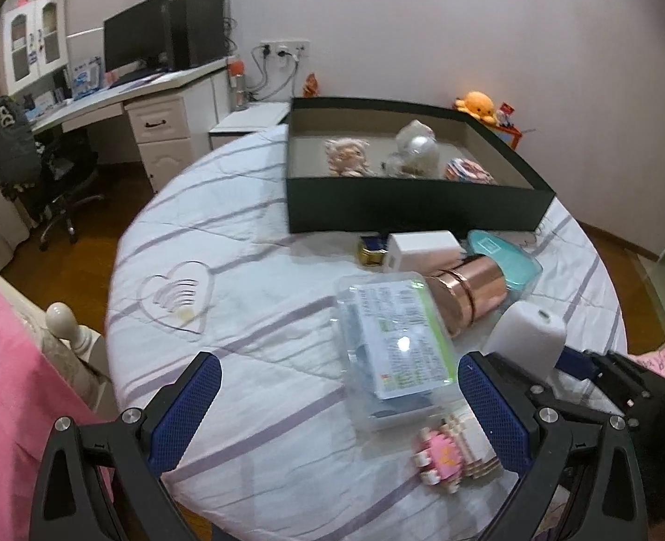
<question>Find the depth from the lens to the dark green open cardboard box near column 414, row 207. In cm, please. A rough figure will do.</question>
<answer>23 centimeters.</answer>
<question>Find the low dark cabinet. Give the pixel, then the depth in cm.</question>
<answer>I can't answer that: there isn't a low dark cabinet in the photo.</answer>
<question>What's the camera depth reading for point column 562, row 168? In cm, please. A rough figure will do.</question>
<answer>126 centimeters.</answer>
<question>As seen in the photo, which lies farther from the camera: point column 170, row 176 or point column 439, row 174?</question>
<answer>Point column 170, row 176.</answer>
